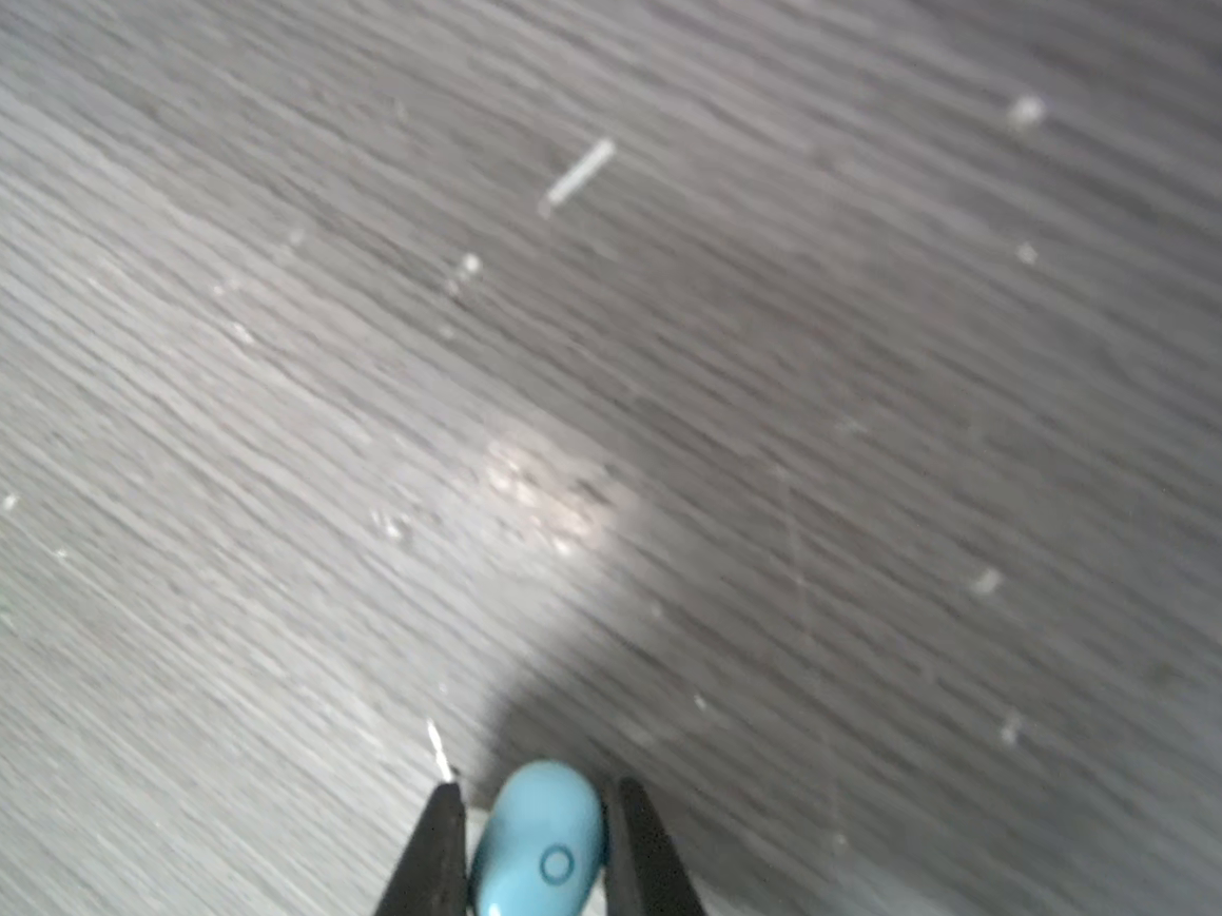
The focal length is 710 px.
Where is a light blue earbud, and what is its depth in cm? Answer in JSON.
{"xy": [538, 856], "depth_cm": 8.4}
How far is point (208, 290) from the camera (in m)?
0.101
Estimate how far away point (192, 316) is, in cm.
10.3
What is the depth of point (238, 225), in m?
0.096
